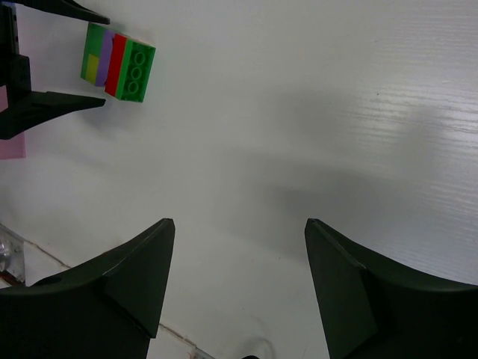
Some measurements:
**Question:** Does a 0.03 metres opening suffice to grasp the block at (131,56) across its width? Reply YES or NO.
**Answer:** NO

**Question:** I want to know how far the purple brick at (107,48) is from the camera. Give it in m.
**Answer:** approximately 0.316 metres

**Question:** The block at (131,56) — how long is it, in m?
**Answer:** approximately 0.064 metres

